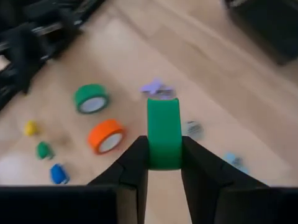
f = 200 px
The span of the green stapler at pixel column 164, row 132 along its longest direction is 0.04m.
